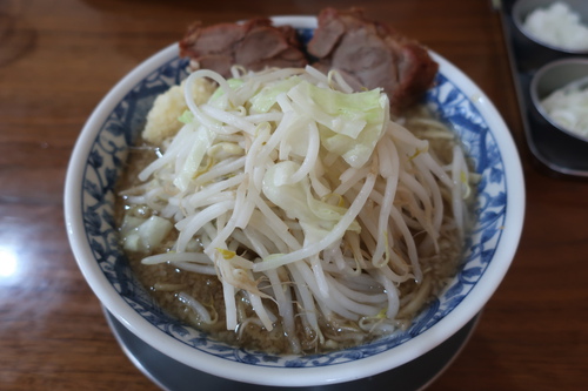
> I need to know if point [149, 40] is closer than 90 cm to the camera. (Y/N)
Y
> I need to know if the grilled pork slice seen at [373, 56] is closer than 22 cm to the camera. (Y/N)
N
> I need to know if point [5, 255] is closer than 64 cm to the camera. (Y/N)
Y
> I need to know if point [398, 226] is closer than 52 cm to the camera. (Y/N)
Y
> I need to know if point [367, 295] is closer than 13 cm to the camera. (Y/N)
N
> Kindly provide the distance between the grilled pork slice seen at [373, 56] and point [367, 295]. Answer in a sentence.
Measured point to point, the grilled pork slice seen at [373, 56] and point [367, 295] are 14.1 cm apart.
